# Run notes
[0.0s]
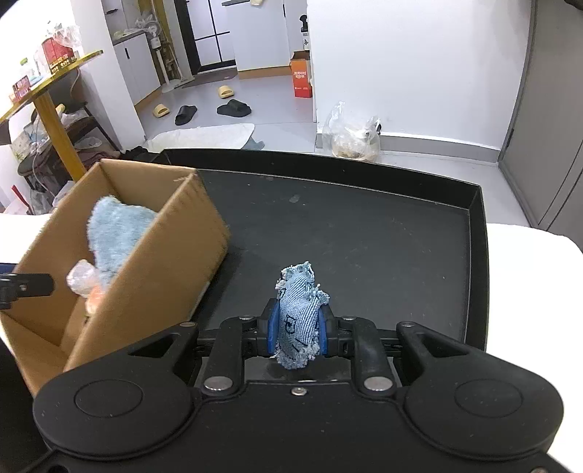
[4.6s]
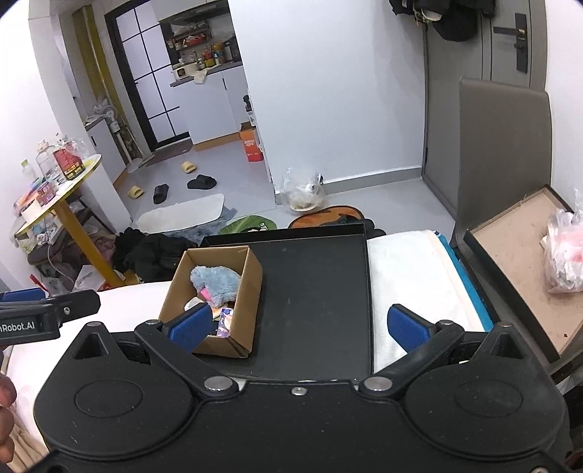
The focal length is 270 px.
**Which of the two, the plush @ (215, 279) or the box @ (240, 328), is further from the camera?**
plush

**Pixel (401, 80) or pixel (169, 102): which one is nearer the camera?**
pixel (401, 80)

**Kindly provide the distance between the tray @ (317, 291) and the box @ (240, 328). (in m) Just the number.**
0.172

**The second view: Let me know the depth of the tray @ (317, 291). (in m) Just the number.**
0.521

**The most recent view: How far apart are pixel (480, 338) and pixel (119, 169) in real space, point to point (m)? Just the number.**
3.094

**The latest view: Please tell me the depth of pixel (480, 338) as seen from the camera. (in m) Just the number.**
0.076

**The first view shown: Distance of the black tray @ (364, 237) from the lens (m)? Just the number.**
0.239

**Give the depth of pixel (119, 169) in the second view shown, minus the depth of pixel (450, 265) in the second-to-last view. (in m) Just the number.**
2.126

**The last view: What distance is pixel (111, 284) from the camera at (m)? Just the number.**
1.111

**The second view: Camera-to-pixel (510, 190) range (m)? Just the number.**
0.526

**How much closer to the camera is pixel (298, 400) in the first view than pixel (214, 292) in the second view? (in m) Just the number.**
0.432

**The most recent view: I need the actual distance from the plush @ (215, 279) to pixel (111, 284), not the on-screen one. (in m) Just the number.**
1.009

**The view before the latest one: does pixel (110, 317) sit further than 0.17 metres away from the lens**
no

